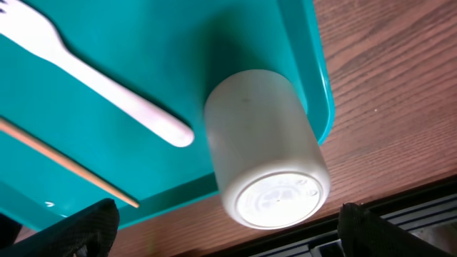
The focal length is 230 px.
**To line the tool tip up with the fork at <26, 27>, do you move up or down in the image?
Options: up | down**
up

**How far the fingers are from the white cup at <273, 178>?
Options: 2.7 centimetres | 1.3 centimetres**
2.7 centimetres

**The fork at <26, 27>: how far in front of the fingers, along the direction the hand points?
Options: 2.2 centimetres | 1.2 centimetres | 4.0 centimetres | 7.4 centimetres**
7.4 centimetres

